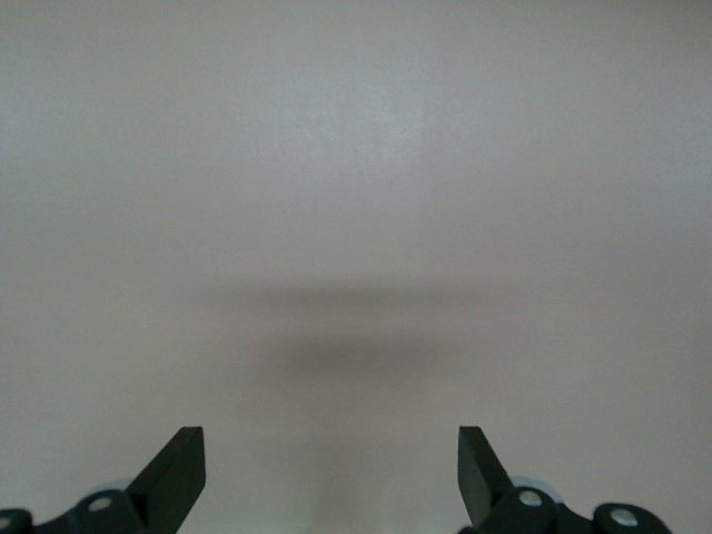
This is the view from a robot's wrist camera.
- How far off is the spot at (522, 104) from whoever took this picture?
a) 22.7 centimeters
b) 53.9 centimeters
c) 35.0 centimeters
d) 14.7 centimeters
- b) 53.9 centimeters
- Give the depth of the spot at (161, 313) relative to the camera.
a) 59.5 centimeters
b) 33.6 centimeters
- a) 59.5 centimeters
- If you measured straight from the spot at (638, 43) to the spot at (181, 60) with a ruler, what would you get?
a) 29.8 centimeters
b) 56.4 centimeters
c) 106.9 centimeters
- b) 56.4 centimeters
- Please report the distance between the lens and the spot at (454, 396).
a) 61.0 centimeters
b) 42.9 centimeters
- a) 61.0 centimeters
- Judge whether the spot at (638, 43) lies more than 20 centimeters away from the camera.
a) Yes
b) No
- a) Yes
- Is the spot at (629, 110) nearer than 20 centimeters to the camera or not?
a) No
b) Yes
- a) No
